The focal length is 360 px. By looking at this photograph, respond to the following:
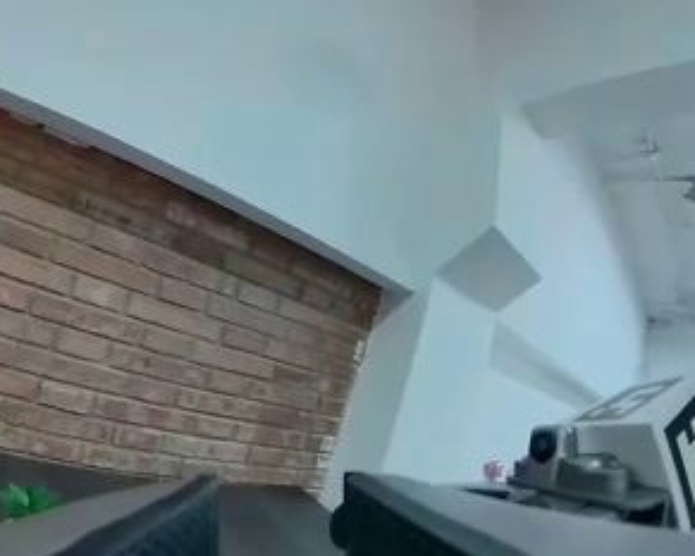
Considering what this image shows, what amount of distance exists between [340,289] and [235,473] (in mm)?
596

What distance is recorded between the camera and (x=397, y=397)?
0.971 m

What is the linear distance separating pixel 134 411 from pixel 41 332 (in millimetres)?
268

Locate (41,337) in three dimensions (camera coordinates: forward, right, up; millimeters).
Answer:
(555, -605, -116)

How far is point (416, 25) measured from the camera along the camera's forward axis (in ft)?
3.679

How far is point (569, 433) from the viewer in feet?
0.592

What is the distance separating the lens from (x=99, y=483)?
0.561 metres

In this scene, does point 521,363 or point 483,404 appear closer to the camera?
point 483,404

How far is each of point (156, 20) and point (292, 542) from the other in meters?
1.134

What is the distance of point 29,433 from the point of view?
52.3 cm

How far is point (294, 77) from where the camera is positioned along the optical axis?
31.57 inches

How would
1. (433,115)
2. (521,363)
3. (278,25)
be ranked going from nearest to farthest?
1. (278,25)
2. (433,115)
3. (521,363)

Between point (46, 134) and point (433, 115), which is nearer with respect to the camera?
point (46, 134)

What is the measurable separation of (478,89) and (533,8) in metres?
0.454

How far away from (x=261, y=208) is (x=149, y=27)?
450 mm

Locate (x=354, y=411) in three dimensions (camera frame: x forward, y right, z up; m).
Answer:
(1.062, 0.029, -0.407)

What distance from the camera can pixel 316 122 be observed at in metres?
0.843

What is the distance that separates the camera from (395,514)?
91 mm

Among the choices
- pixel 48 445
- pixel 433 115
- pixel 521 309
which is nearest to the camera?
pixel 48 445

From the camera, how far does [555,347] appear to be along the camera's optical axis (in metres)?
1.782

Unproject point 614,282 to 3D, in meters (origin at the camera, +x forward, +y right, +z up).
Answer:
(2.736, 2.216, -0.018)

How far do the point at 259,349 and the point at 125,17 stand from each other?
2.681ft

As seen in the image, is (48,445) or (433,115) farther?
(433,115)
